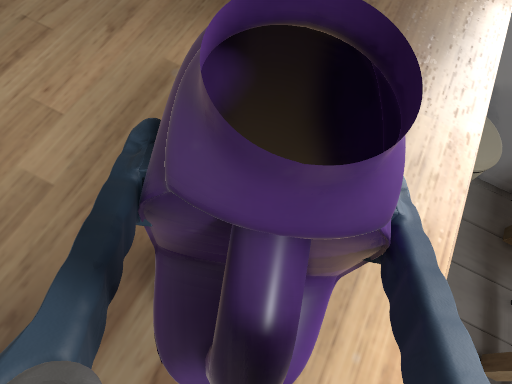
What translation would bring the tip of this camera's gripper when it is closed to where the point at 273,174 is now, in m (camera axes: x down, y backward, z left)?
(0.005, 0.091, 0.001)

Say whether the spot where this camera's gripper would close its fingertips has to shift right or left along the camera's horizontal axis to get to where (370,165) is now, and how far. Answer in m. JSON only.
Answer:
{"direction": "right", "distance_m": 0.021}

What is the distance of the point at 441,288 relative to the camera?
4.37 inches

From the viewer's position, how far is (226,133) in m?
0.084

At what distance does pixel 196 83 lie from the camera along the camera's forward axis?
9.9 cm

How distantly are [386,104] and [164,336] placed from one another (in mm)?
143

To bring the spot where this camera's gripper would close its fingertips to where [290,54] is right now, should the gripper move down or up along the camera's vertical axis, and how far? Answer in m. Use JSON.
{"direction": "up", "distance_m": 0.062}

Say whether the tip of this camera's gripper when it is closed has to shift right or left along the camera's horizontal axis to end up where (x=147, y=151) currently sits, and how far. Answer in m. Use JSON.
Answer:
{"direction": "left", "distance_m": 0.046}

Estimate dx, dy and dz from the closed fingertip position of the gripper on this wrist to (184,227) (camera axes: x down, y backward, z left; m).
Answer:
(0.022, 0.039, 0.030)

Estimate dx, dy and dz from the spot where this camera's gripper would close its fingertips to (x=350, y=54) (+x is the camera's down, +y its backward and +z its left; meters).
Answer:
(-0.056, -0.006, -0.040)

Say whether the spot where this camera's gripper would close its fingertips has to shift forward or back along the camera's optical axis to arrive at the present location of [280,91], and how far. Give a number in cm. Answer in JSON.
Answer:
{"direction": "forward", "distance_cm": 5.1}

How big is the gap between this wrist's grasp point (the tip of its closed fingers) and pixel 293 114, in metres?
0.082

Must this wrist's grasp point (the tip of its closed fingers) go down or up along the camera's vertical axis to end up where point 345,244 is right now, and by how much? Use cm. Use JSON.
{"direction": "down", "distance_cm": 2.7}

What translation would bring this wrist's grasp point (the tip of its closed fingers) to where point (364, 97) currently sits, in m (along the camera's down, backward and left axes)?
(-0.036, -0.007, -0.047)

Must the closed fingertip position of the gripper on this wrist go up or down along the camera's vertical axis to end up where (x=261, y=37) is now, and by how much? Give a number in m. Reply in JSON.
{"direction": "up", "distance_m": 0.068}

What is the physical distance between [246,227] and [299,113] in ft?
0.516

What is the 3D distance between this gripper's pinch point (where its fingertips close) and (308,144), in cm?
9.1

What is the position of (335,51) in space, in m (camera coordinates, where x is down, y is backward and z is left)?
(-0.068, -0.188, -0.039)

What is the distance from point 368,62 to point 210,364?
13.7 centimetres

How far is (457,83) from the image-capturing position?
492 millimetres
